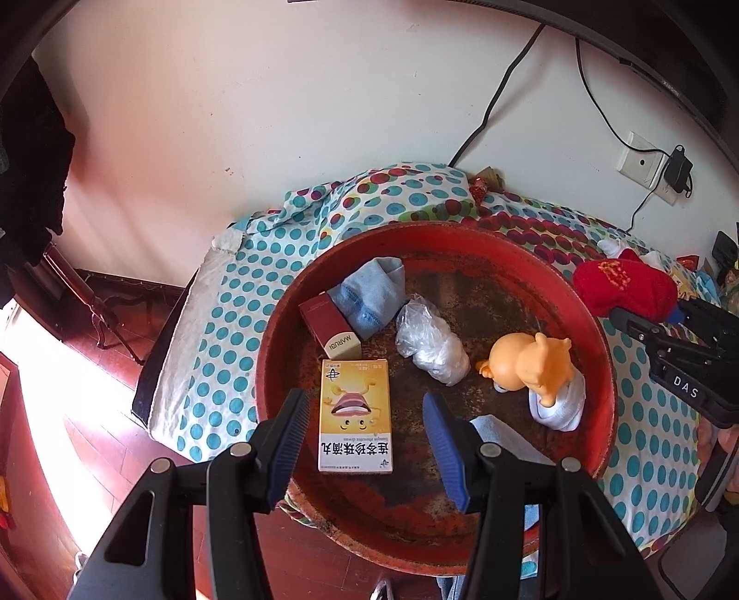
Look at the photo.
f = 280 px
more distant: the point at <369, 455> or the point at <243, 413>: the point at <243, 413>
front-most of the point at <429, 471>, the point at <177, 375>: the point at <429, 471>
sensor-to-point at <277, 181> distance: 19.6in
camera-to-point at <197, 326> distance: 17.6in
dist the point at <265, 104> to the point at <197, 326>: 16.2in
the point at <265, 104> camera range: 14.1in
